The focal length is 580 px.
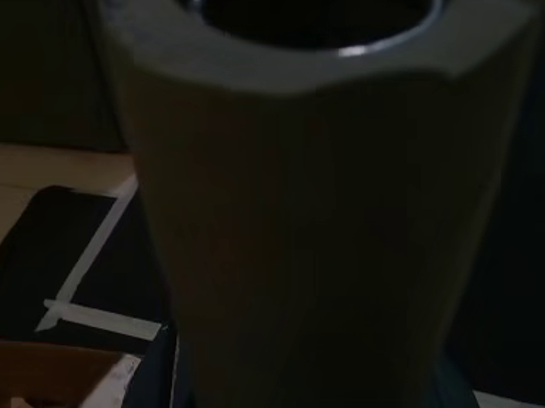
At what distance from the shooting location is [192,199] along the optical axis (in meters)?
0.046

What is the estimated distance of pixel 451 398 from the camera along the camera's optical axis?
0.245 feet

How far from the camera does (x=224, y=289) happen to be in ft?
0.167

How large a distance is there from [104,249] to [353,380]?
1.060 m

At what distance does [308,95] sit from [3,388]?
0.952 meters

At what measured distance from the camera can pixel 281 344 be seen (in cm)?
5.3

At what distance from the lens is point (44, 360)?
0.797 meters

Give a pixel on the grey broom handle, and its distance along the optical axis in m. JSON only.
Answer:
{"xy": [319, 124], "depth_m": 0.041}

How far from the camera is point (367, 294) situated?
0.164ft

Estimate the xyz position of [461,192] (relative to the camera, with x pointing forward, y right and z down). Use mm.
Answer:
(48, 15, -1)

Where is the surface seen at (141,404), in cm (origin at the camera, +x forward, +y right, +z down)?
(7.0, -1.6, 2.4)

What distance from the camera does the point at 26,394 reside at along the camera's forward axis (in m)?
0.856

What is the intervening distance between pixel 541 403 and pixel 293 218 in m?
0.917

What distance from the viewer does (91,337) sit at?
37.06 inches
